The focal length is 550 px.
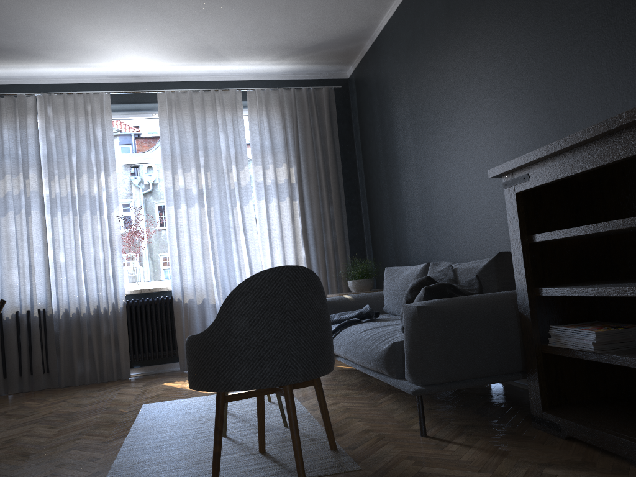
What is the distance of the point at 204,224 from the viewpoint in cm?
543

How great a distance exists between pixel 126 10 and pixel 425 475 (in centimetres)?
402

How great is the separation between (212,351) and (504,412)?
1522 millimetres

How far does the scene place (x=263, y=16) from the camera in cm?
463

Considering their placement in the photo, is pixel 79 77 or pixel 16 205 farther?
pixel 79 77

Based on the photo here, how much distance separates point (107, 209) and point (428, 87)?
3.17 meters

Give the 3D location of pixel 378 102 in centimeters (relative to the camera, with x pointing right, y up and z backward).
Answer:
(58, 138, -524)

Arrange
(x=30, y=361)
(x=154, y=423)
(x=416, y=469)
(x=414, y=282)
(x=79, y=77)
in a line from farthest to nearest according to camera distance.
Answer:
(x=79, y=77) → (x=30, y=361) → (x=154, y=423) → (x=414, y=282) → (x=416, y=469)

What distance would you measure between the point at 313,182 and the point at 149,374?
2518mm

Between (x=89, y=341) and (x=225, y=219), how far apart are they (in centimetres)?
171

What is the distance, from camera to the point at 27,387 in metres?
5.02

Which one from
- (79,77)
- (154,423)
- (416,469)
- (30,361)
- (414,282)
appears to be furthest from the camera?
(79,77)

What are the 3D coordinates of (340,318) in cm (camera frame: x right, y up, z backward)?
(17, -52, -402)

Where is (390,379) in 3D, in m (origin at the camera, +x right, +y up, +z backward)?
(0.36, -0.66, -2.72)

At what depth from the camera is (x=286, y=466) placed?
2242 millimetres

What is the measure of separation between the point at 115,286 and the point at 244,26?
266 cm

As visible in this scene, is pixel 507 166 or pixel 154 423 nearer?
pixel 507 166

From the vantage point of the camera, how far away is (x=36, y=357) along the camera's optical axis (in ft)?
16.5

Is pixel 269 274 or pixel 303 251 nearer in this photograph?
pixel 269 274

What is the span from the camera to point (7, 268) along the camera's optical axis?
506cm

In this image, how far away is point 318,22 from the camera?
15.9 ft

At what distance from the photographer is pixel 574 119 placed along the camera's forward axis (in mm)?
2633

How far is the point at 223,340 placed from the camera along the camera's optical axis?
82.5 inches
